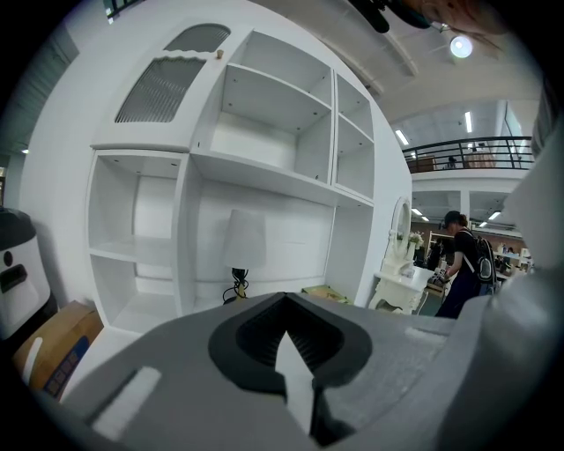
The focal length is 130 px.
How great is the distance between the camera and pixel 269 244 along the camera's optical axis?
60.8cm

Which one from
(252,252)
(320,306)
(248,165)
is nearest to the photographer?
(320,306)

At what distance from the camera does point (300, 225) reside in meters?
0.668

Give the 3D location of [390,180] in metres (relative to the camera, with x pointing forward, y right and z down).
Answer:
(1.070, 1.064, -0.475)

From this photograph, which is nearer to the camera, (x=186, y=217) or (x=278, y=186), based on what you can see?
(x=186, y=217)

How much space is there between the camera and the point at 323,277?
0.757 m

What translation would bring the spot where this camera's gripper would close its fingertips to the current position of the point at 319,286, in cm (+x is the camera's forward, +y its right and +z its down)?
(61.2, 20.0, 29.0)

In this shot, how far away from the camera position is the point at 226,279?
535 millimetres

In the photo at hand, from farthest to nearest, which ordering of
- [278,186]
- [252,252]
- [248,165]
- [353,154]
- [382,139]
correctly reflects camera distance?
[382,139], [353,154], [278,186], [252,252], [248,165]

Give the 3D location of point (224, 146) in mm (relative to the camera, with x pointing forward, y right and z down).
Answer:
(466, -242, -331)

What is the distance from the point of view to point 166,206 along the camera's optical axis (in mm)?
404

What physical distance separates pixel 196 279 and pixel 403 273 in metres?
1.661

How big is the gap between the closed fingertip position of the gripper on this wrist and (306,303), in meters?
0.022

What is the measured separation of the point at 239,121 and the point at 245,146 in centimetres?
12.3

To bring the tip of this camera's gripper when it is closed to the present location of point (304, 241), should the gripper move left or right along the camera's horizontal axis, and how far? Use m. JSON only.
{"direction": "right", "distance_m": 0.101}

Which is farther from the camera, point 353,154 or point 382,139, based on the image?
point 382,139

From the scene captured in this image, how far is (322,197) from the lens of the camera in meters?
0.544

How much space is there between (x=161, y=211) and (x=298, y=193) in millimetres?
548

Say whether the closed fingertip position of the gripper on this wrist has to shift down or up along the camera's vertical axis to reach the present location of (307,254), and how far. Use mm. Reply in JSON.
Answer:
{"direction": "down", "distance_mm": 90}

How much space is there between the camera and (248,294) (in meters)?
0.565

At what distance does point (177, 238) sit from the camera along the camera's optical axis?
0.248 meters

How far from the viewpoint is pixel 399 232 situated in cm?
142.3

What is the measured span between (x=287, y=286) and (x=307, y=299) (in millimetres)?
608

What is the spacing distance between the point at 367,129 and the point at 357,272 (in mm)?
736

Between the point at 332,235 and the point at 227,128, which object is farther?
the point at 332,235

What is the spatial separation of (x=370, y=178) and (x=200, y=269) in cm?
85.2

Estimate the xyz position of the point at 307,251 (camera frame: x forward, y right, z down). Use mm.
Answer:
(704, 126, 128)
